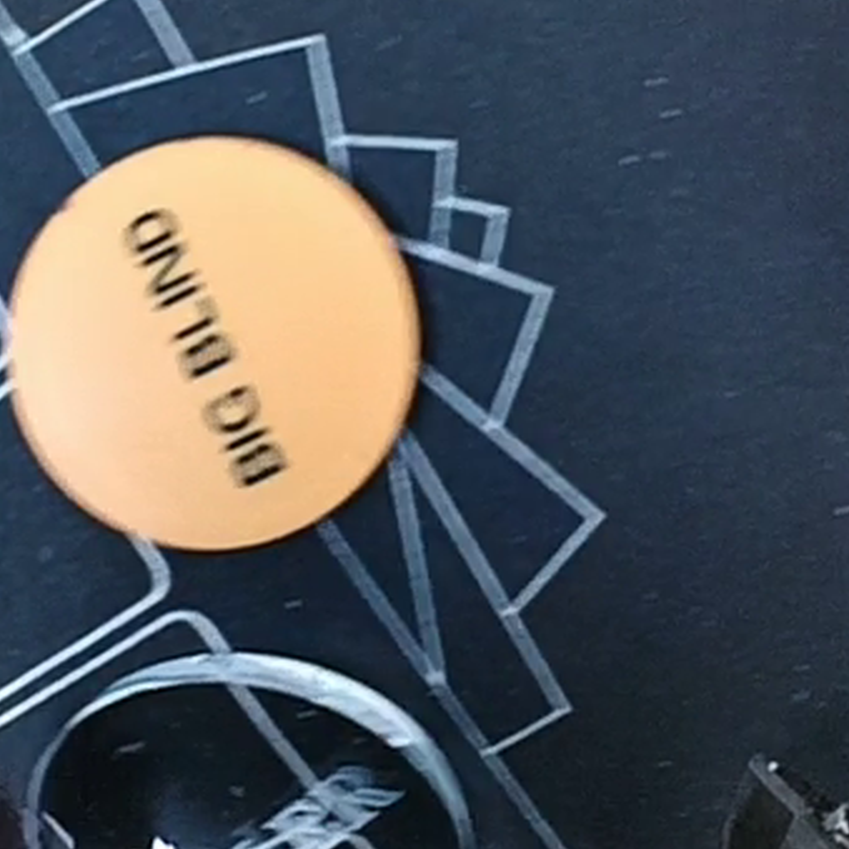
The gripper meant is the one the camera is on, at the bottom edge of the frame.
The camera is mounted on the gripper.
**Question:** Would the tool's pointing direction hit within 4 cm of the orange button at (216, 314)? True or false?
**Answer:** False.

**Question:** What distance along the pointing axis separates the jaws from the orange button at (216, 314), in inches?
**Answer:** It's 1.2 in.

